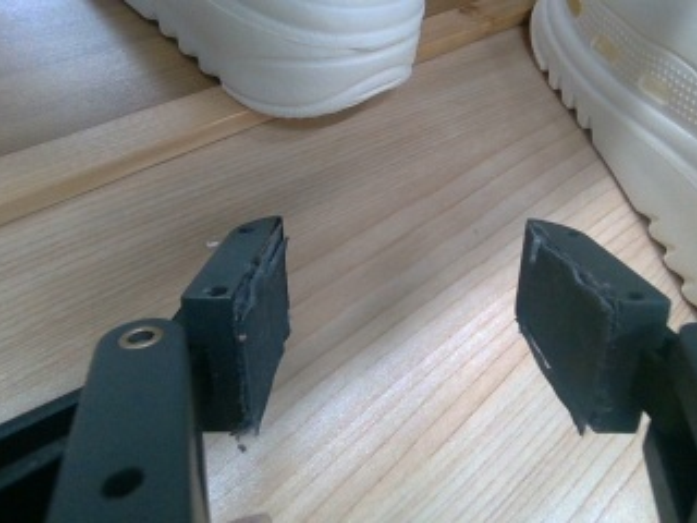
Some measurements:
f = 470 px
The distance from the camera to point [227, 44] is 17.7 centimeters.
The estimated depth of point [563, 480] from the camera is 14.2 centimeters.
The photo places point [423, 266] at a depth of 17.7 centimeters.
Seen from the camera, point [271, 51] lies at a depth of 16.8 centimeters.
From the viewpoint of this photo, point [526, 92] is 24.9 centimeters away.
